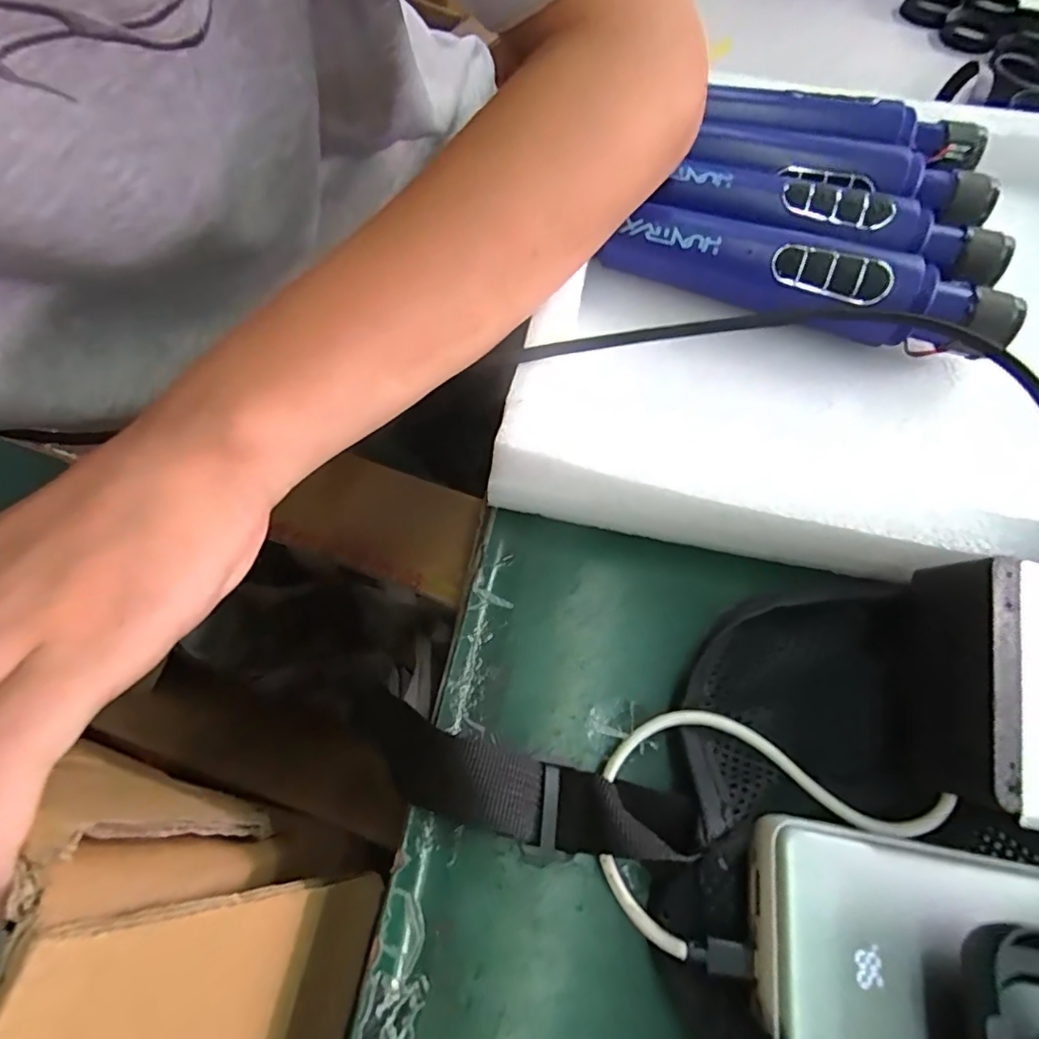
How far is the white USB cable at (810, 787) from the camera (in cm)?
18.3
